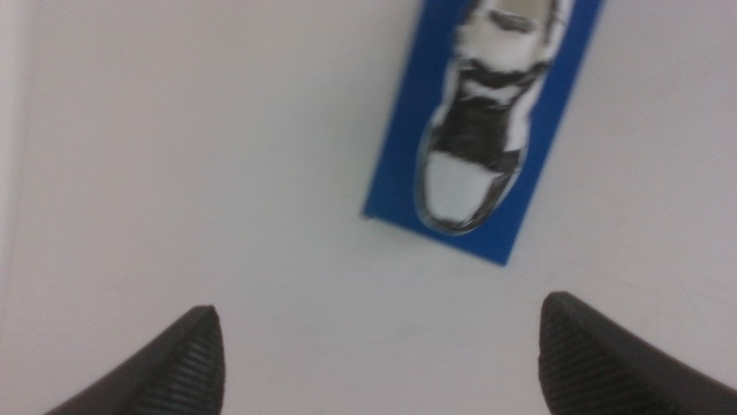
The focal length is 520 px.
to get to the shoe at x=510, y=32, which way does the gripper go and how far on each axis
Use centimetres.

6.1 cm to the right, then 6.1 cm up, then 14.9 cm forward.

